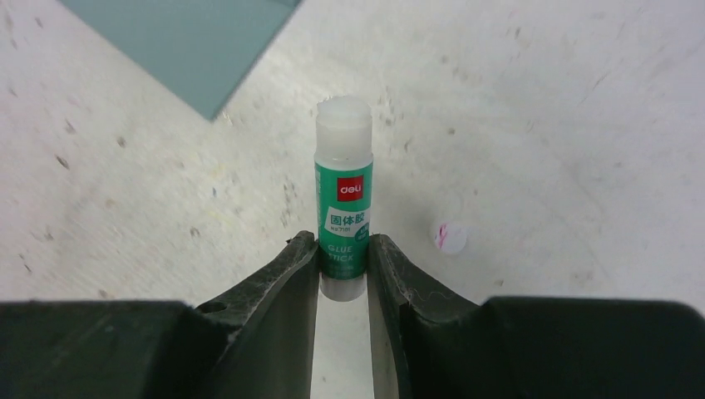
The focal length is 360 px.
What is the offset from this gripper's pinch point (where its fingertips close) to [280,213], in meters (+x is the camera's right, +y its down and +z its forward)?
(-0.044, -0.009, 0.094)

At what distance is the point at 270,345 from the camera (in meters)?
0.06

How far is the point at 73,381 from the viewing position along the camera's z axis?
3.0cm

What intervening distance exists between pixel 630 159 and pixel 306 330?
24.1 centimetres

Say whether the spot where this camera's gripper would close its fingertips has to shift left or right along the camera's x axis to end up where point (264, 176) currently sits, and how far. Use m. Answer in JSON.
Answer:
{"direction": "left", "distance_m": 0.054}

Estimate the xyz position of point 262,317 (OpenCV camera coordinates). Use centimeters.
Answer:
(-1.6, 2.1, 6.5)

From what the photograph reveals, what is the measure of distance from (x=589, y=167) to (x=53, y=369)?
275mm

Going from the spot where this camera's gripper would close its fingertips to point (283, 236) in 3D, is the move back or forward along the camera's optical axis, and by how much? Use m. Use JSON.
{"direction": "forward", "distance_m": 0.096}

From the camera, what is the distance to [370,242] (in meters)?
0.14

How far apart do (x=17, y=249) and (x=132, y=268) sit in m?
0.09

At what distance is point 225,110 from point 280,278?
0.577 ft

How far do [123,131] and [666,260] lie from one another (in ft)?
1.23

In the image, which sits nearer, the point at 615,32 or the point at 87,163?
the point at 615,32

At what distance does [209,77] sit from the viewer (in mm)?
236

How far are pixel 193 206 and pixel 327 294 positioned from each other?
147 millimetres

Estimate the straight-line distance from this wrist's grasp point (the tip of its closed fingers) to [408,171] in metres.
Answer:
0.10

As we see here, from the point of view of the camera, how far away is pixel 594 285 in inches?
9.51

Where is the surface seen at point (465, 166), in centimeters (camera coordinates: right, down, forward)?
(7.6, -2.1, 23.7)

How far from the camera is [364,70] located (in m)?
0.23

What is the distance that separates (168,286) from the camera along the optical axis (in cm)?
25.2

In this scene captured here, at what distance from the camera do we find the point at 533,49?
0.747ft

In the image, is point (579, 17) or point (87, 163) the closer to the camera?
point (579, 17)

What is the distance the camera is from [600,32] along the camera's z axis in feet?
0.74

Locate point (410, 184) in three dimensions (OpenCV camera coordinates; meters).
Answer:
(0.040, -0.009, 0.239)
